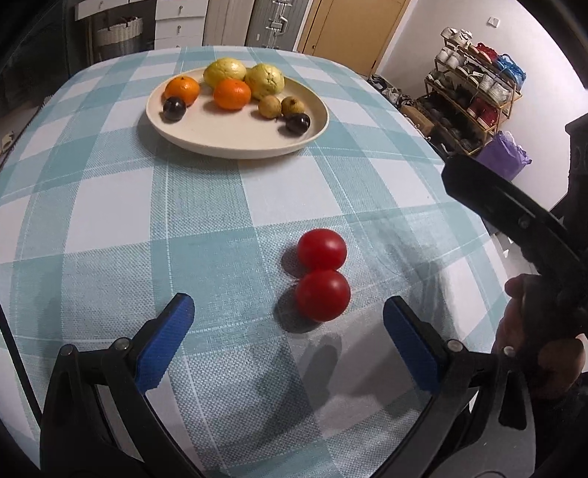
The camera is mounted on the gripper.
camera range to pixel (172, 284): 14.7 cm
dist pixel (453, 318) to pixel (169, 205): 31.5 cm
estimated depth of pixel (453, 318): 20.2 cm
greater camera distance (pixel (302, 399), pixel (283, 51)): Pixel (283, 51)
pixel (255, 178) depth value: 21.8 cm
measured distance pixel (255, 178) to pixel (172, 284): 12.7 cm
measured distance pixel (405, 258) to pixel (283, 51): 63.1 cm
